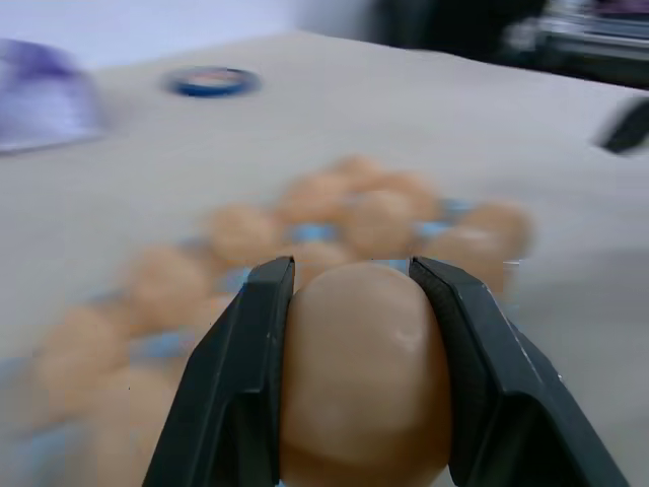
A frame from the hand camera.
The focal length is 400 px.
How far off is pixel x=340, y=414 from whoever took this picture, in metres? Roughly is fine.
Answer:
About 0.07 m.
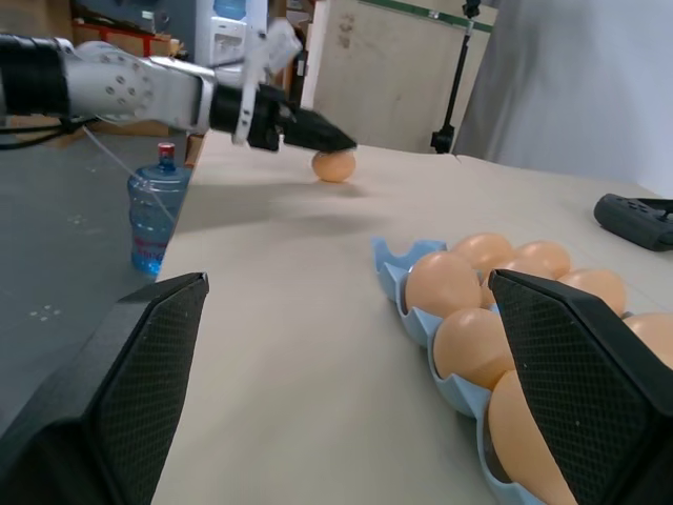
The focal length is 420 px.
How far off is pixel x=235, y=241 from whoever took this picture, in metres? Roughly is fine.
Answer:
About 0.32 m.
